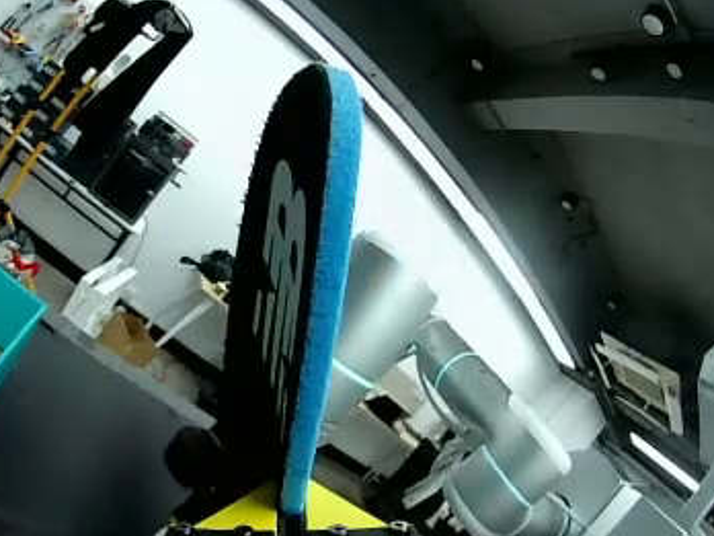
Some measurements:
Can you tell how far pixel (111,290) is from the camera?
Approximately 2245 millimeters

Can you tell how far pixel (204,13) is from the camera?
Approximately 2691 millimeters

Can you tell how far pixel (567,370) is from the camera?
Approximately 4641 millimeters

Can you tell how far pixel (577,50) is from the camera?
Approximately 2137 millimeters

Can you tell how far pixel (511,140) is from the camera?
Approximately 3341 millimeters

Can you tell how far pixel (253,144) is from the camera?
Approximately 3031 millimeters

